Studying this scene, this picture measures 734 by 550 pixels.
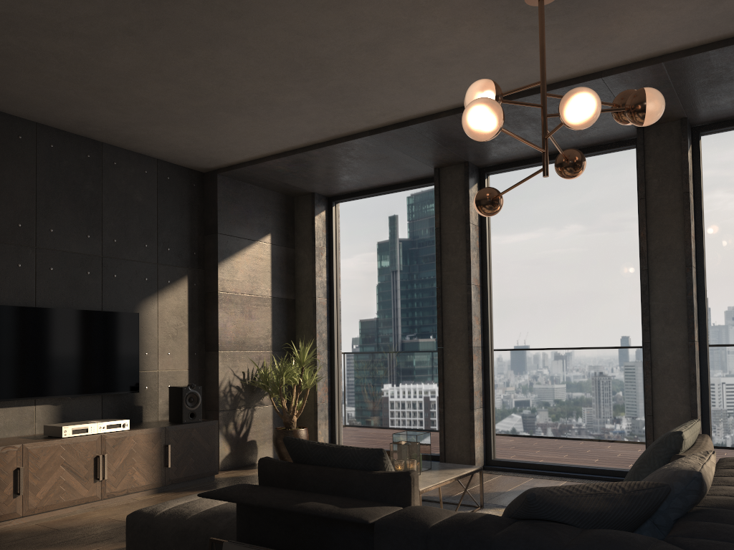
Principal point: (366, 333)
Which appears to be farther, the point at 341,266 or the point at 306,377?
the point at 341,266

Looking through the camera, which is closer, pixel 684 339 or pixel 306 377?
pixel 684 339

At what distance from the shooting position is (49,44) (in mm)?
3862

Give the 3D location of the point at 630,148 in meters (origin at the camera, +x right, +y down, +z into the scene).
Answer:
(2.33, -1.63, 5.61)

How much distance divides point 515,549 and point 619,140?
4.79 metres

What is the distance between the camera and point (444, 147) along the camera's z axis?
226 inches

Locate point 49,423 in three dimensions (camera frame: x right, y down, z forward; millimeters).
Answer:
(-2561, 731, 5100)

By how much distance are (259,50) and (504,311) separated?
3412 mm

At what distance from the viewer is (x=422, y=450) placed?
14.4 feet

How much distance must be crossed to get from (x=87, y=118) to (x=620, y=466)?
535 centimetres

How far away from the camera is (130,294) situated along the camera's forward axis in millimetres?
5773

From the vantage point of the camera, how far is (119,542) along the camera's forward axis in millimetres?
3904

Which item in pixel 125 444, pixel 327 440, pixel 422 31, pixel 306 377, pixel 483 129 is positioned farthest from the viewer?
pixel 327 440

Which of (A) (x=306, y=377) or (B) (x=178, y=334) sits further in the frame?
(A) (x=306, y=377)

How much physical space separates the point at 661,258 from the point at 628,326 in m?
0.68

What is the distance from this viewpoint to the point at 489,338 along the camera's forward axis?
627 centimetres

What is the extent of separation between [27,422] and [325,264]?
140 inches

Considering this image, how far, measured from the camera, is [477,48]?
3.99m

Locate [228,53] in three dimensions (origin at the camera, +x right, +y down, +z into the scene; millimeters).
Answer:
(-877, -1770, 4004)

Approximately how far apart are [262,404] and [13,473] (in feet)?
9.32

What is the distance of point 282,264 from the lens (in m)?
7.22

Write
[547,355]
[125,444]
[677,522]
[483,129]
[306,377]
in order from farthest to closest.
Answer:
[306,377] → [547,355] → [125,444] → [483,129] → [677,522]

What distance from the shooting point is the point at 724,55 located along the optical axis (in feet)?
13.2
